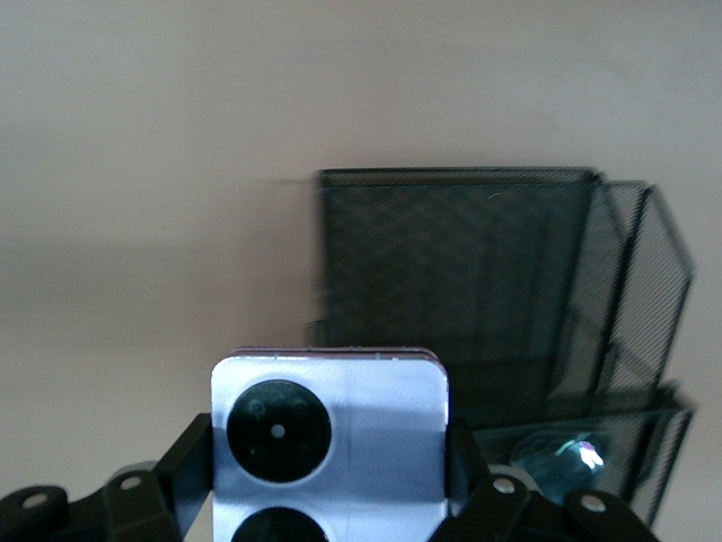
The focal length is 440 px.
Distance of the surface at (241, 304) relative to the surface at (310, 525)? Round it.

27 cm

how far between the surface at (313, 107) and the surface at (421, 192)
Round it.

11 cm

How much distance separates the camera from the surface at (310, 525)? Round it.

13 cm

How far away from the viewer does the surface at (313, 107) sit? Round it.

33 cm

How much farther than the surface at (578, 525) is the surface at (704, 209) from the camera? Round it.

32 cm

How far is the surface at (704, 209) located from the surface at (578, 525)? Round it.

44 cm

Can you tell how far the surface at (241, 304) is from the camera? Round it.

38 cm

